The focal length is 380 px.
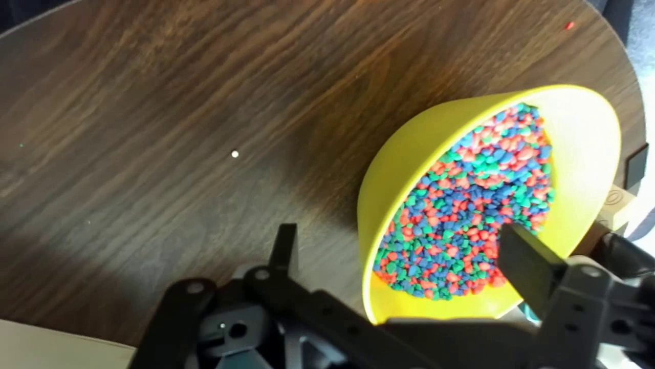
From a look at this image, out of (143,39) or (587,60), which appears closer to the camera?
(143,39)

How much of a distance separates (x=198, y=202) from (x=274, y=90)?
0.07 metres

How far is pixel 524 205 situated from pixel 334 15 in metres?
0.21

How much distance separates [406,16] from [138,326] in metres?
0.23

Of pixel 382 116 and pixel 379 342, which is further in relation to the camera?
pixel 382 116

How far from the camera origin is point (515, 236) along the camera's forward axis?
147 mm

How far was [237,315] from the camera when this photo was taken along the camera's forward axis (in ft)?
0.37

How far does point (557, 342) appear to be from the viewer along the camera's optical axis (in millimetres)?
78

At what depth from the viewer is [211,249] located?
21.8cm

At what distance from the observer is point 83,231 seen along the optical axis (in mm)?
182

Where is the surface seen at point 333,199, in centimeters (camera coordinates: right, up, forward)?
(0.2, -0.8, 23.7)

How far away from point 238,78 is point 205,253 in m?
0.10

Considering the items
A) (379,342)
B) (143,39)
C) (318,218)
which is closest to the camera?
(379,342)

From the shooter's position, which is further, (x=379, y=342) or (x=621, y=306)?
(x=621, y=306)

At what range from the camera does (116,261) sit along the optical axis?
0.650ft

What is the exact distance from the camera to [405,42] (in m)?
0.20

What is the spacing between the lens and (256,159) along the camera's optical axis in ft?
0.65

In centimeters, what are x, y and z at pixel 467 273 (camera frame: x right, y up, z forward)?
(10.5, -6.7, 28.9)

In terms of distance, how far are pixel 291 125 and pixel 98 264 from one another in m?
0.12

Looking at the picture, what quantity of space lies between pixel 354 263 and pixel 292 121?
12.6 centimetres

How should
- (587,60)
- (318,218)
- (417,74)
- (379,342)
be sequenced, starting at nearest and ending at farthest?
(379,342)
(417,74)
(318,218)
(587,60)

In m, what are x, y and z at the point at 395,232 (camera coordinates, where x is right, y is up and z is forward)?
(0.045, -0.032, 0.260)

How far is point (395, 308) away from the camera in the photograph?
0.27 meters
